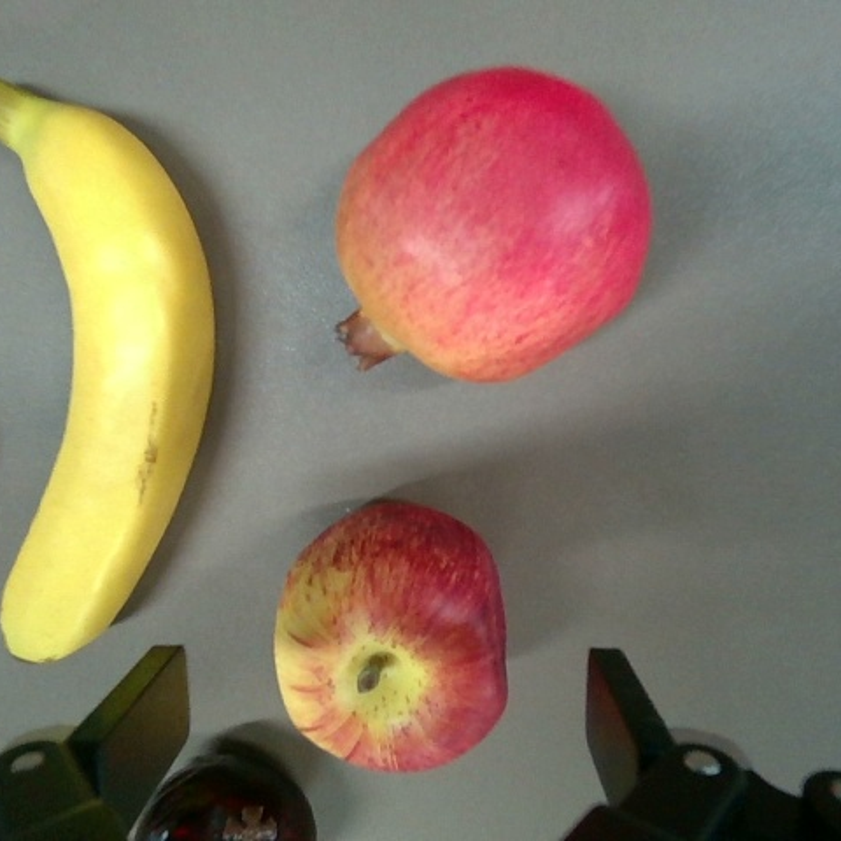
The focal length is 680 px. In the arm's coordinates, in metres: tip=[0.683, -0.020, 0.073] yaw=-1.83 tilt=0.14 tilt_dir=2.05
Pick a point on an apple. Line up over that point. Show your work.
Apple: pixel (389, 640)
Where the gripper would land: (394, 658)
Error right in the picture ≈ -0.001 m
Error up in the picture ≈ 0.005 m
Picture right, in the arm's axes = (cos(yaw), sin(yaw)) = (cos(-1.83), sin(-1.83)) = (-0.256, -0.967)
Picture up, in the arm's axes = (-sin(yaw), cos(yaw)) = (0.967, -0.256)
Move = error right × picture right + error up × picture up = -0.001 × (-0.256, -0.967) + 0.005 × (0.967, -0.256) = (0.005, 0.000) m
New position = tip + move = (0.683, -0.020) + (0.005, 0.000) = (0.688, -0.020) m
Distance to move = √(0.005² + 0.000²) = 0.005 m
Lined up already (within 0.02 m)? 0.005 < 0.02, so yes
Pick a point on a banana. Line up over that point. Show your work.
Banana: pixel (109, 368)
Where the gripper would land: (394, 658)
Error right in the picture ≈ -0.085 m
Error up in the picture ≈ 0.074 m
Picture right, in the arm's axes = (cos(yaw), sin(yaw)) = (cos(-1.83), sin(-1.83)) = (-0.256, -0.967)
Picture up, in the arm's axes = (-sin(yaw), cos(yaw)) = (0.967, -0.256)
Move = error right × picture right + error up × picture up = -0.085 × (-0.256, -0.967) + 0.074 × (0.967, -0.256) = (0.093, 0.063) m
New position = tip + move = (0.683, -0.020) + (0.093, 0.063) = (0.776, 0.043) m
Distance to move = √(0.093² + 0.063²) = 0.112 m
Lined up already (within 0.02 m)? 0.112 ≥ 0.02, so no
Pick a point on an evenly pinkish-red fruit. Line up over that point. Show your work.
Evenly pinkish-red fruit: pixel (494, 219)
Where the gripper would land: (394, 658)
Error right in the picture ≈ 0.026 m
Error up in the picture ≈ 0.107 m
Picture right, in the arm's axes = (cos(yaw), sin(yaw)) = (cos(-1.83), sin(-1.83)) = (-0.256, -0.967)
Picture up, in the arm's axes = (-sin(yaw), cos(yaw)) = (0.967, -0.256)
Move = error right × picture right + error up × picture up = 0.026 × (-0.256, -0.967) + 0.107 × (0.967, -0.256) = (0.097, -0.053) m
New position = tip + move = (0.683, -0.020) + (0.097, -0.053) = (0.780, -0.073) m
Distance to move = √(0.097² + (-0.053)²) = 0.111 m
Lined up already (within 0.02 m)? 0.111 ≥ 0.02, so no
